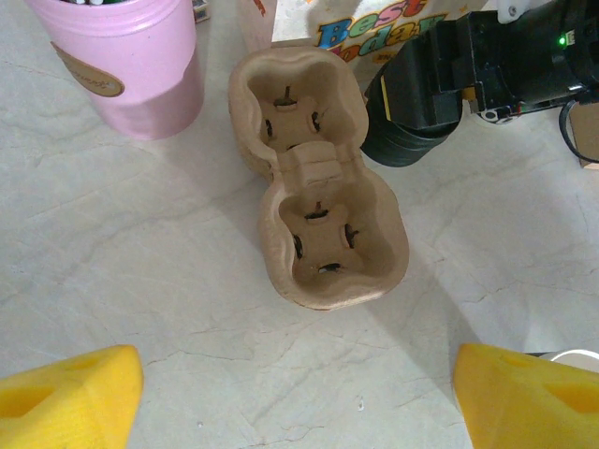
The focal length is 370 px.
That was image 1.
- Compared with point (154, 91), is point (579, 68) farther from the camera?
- No.
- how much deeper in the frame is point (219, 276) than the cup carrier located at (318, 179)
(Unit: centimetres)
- The distance from the camera to point (219, 276) exceeds that to the cup carrier located at (318, 179) by 4.7 centimetres.
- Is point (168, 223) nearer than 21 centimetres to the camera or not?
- No.
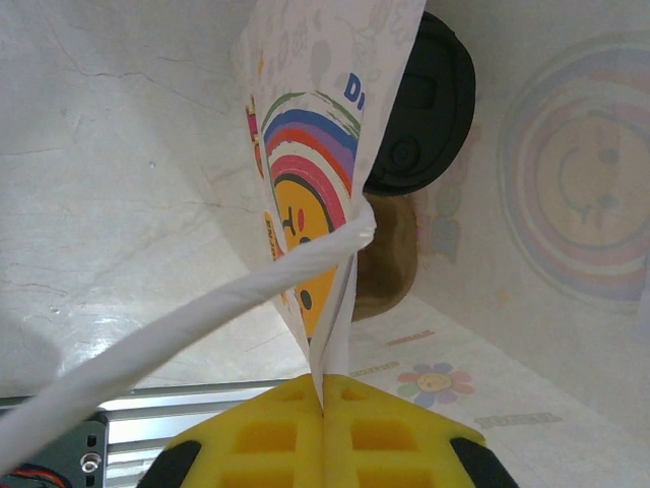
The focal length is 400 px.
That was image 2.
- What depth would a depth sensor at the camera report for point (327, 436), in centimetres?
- Seen from the camera, point (327, 436) lies at a depth of 6.4 centimetres.
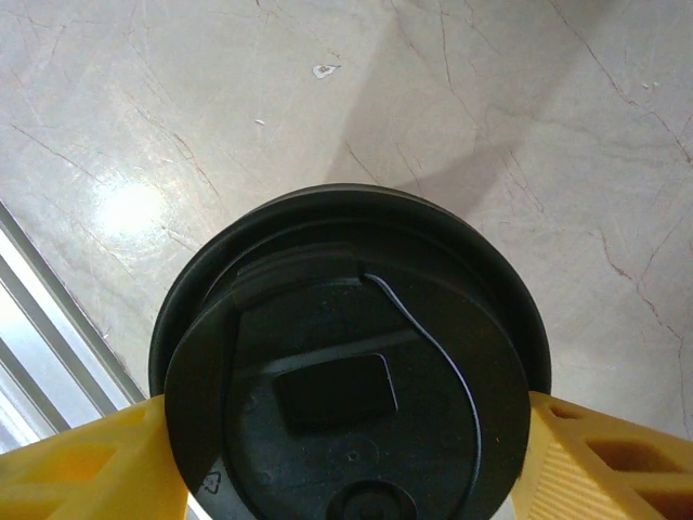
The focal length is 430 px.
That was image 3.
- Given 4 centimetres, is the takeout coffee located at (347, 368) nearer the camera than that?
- No.
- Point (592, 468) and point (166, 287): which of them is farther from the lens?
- Of point (592, 468) and point (166, 287), the one with the larger depth is point (166, 287).
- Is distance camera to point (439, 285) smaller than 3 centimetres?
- No.
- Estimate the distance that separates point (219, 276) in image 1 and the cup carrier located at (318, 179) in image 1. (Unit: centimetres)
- The distance separating point (219, 276) in image 1 and the cup carrier located at (318, 179) in image 1 is roughly 12.7 centimetres.
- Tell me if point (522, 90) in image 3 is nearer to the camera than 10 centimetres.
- No.
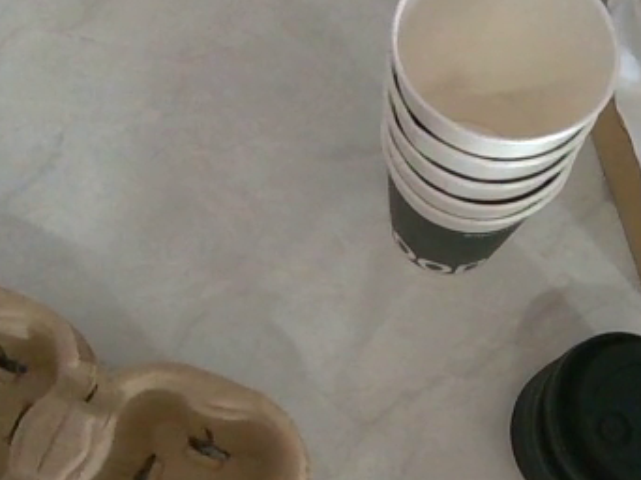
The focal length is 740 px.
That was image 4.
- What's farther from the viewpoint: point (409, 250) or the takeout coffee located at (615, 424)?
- Between point (409, 250) and the takeout coffee located at (615, 424), the object deeper in the scene is point (409, 250).
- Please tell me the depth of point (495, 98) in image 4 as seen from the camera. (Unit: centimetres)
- Point (495, 98) in image 4 has a depth from the camera of 27.3 centimetres.
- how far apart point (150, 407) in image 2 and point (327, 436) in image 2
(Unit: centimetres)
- Taking depth into account, point (150, 407) in image 2 and point (327, 436) in image 2 are 30.7 centimetres apart.
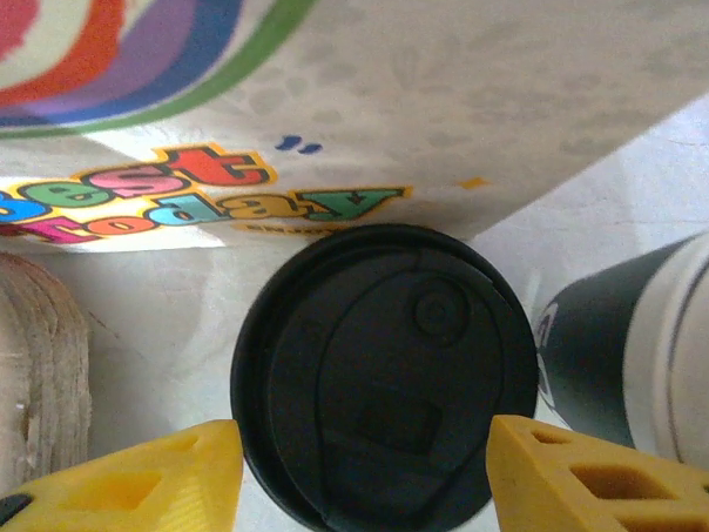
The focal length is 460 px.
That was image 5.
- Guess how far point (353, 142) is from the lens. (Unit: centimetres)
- The camera sees point (353, 142) at a depth of 8.3 centimetres.
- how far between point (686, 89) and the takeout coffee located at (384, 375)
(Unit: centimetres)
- The segment joining point (686, 89) and the takeout coffee located at (384, 375) has a length of 8.2 centimetres.
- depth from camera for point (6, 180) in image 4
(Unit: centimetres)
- Along the camera's viewing axis, point (6, 180) in image 4 is 45.3 centimetres out.
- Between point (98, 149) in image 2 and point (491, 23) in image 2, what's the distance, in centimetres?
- A string stretched from point (98, 149) in image 2 to point (491, 23) in image 2 would measure 24.8 centimetres.
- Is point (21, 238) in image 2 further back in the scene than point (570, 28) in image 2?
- Yes.
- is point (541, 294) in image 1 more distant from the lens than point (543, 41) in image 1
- Yes.
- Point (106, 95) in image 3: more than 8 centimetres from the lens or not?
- Yes.
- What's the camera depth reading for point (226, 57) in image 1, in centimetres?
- Looking through the camera, point (226, 57) in image 1 is about 38.9 centimetres away.
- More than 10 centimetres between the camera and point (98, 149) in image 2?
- Yes.
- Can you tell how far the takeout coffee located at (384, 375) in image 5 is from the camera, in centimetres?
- The z-distance from the camera to the takeout coffee located at (384, 375) in image 5 is 11.4 centimetres.
